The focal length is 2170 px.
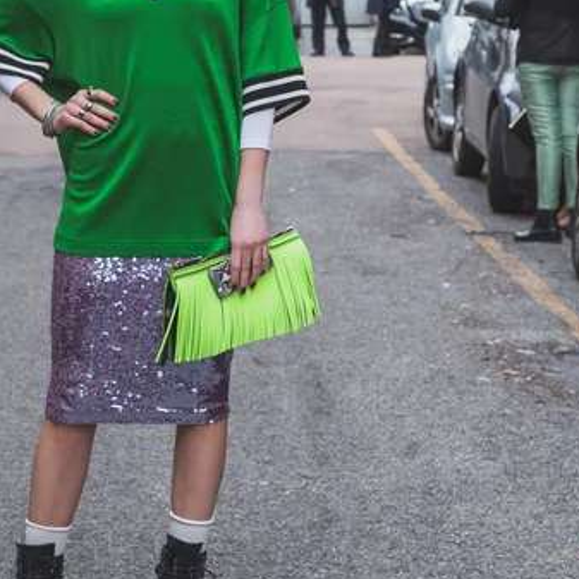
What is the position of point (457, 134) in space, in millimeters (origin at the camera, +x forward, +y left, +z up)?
(14715, -1140, 1047)

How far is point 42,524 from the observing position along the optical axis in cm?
462

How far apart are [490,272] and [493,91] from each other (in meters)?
2.47

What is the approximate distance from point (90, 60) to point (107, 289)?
1.56ft

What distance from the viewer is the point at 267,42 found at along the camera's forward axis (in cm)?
453

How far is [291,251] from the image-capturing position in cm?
460

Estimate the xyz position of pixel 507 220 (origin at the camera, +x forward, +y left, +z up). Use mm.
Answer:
(12609, -1264, 398)

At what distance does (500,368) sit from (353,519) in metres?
2.36

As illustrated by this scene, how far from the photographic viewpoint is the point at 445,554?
573cm

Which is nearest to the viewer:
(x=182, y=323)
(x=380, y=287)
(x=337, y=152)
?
(x=182, y=323)

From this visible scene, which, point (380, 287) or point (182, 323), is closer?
point (182, 323)

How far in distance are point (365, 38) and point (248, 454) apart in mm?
25589

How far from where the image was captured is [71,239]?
14.9 feet

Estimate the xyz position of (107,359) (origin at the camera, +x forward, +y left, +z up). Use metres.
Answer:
(4.54, 0.38, -0.15)

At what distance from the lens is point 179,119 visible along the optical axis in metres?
4.44

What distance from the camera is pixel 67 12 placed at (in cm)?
444

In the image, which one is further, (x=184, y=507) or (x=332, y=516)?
(x=332, y=516)

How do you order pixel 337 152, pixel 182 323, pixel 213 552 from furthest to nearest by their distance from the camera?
1. pixel 337 152
2. pixel 213 552
3. pixel 182 323

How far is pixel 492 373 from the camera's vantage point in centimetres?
822

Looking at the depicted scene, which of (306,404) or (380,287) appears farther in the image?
(380,287)

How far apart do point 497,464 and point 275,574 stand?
4.58 feet

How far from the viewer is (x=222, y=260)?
14.7 ft

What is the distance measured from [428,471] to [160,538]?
1112 mm
